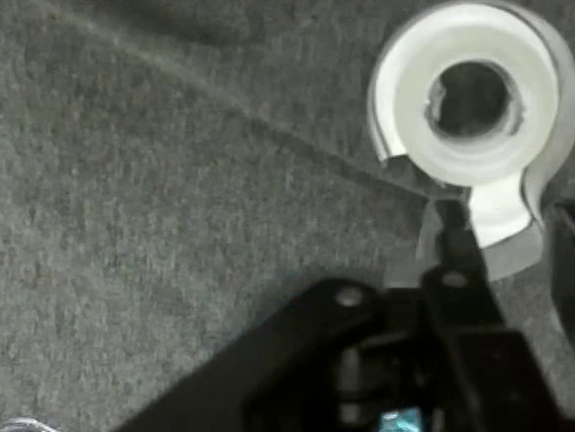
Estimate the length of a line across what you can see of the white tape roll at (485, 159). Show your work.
Real size ≈ 5.5 cm
Edge pixels: (433, 180), (569, 49)
Apparent size = √((569 - 433)² + (180 - 49)²) = 189 px
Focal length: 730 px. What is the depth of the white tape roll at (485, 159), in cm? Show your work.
Depth = focal length × real size / apparent size = 730 × 5.5 / 189 = 21.2 cm
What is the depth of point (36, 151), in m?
0.235
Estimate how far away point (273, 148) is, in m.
0.232
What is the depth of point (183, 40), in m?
0.220
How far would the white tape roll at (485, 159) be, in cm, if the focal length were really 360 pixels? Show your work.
Depth = focal length × real size / apparent size = 360 × 5.5 / 189 = 10.5 cm
